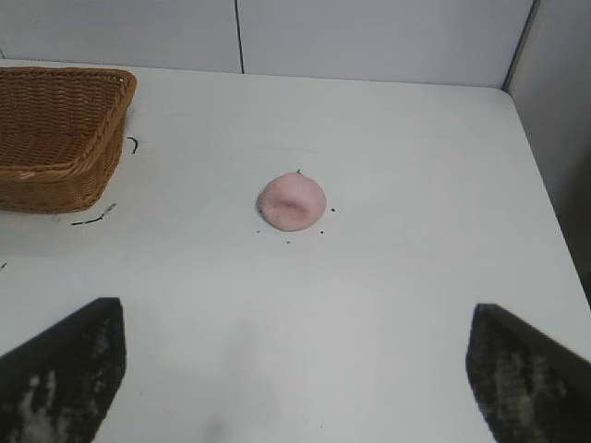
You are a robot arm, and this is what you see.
Query: Is the peach @ (293,202) in excess of 700 mm from the lens?
Result: no
Query: How far away does point (289,159) sit from the point where this was shot? Use a full sentence.
Result: Point (289,159) appears at a camera distance of 561 mm.
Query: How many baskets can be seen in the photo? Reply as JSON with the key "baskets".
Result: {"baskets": 1}
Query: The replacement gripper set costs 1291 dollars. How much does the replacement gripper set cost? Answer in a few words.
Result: 1291 dollars
Query: Say whether point (136,60) is located less than 500 mm from the camera that shot this.
Result: no
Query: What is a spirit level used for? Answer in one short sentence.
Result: It is used to check whether a surface is level or upright.
Query: closer to camera: the table @ (416,185) or point (453,380)? Use a full sentence.
Result: In this photo, of the table @ (416,185) and point (453,380), the one closer to the camera is point (453,380).
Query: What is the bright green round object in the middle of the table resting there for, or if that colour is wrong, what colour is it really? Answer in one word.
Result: Pink
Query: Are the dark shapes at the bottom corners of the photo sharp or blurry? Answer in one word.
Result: Blurry
